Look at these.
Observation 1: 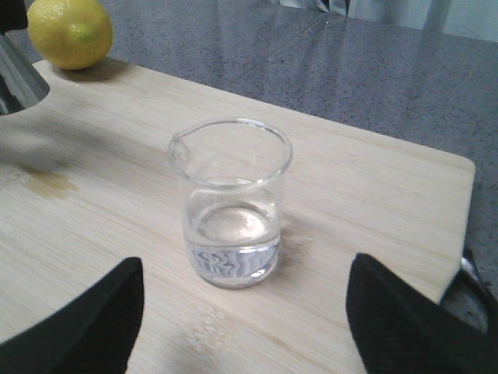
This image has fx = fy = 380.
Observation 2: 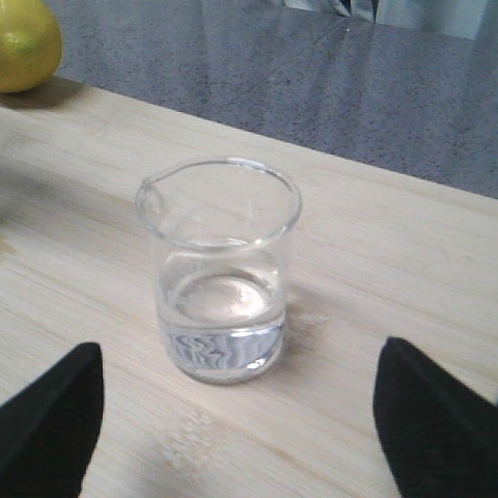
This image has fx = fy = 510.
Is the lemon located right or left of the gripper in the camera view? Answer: left
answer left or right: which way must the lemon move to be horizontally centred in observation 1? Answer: right
